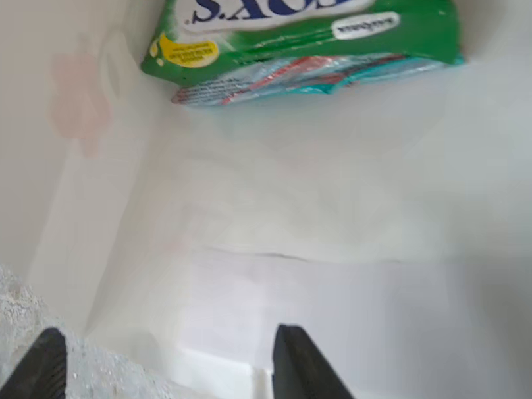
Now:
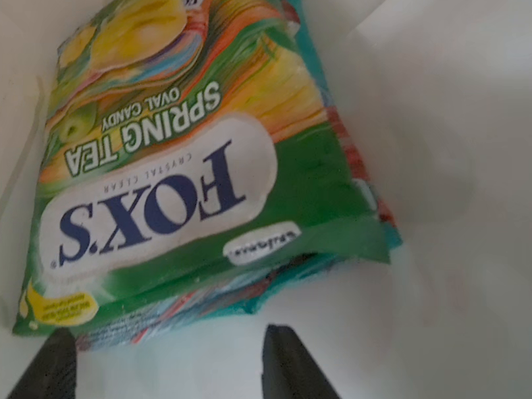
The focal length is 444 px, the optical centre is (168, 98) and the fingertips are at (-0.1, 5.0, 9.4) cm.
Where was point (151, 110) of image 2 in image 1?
out of view
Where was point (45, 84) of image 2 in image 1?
out of view
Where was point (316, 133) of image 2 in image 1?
out of view
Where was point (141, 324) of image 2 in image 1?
[235, 87]
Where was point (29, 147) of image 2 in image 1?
out of view
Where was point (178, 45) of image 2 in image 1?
out of view
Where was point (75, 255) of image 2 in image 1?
[206, 18]
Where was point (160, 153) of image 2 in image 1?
out of view
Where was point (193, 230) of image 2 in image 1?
[309, 14]
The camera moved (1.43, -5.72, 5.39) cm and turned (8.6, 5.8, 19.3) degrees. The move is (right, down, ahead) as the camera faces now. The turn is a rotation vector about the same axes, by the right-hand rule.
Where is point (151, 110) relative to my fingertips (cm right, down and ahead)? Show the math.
In image 1: out of view, so can't triangulate
Depth by eye ≈ 18.0 cm
Right of the camera = (x − centre x) × depth / focal length = (151 − 168) × 18.0 / 444 = -0.7 cm
Down from the camera = (y − centre y) × depth / focal length = (110 − 98) × 18.0 / 444 = 0.5 cm
Offset = (right, down, depth) − fingertips = (-0.7, 0.5, 18.0) − (-0.1, 5.0, 9.4) = (-0.6, -4.5, 8.6) cm
Would closing now pinch that exact spot? no
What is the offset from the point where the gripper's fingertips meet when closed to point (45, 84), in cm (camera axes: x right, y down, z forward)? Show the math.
In image 1: out of view, so can't triangulate
Depth by eye ≈ 24.2 cm
Right of the camera = (x − centre x) × depth / focal length = (45 − 168) × 24.2 / 444 = -6.7 cm
Down from the camera = (y − centre y) × depth / focal length = (84 − 98) × 24.2 / 444 = -0.8 cm
Offset = (right, down, depth) − fingertips = (-6.7, -0.8, 24.2) − (-0.1, 5.0, 9.4) = (-6.6, -5.8, 14.8) cm
Would closing now pinch that exact spot? no
